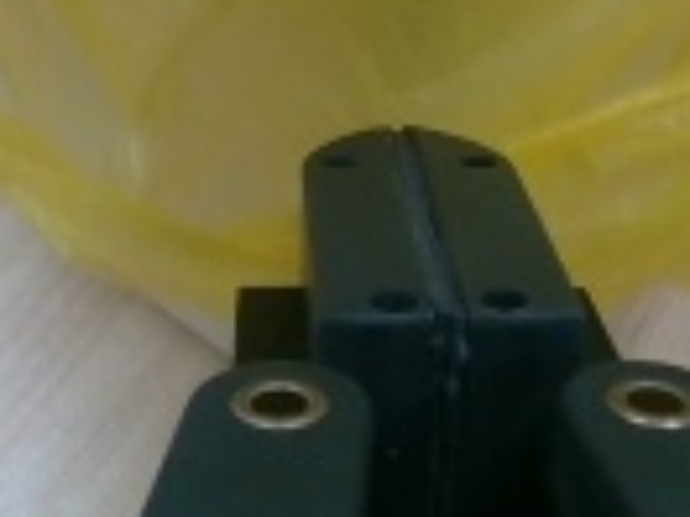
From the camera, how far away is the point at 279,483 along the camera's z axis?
0.069m

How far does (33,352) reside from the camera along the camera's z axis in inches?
7.02

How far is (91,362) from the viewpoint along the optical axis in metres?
0.177

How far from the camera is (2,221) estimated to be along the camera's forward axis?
19.4cm

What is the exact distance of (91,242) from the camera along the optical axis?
174 mm

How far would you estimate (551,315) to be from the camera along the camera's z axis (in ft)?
0.275

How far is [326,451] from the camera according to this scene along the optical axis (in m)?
0.072

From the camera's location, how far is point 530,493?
0.087m

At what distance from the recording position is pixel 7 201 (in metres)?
0.191

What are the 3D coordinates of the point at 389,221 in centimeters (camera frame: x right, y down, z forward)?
(0.4, -0.3, 10.0)
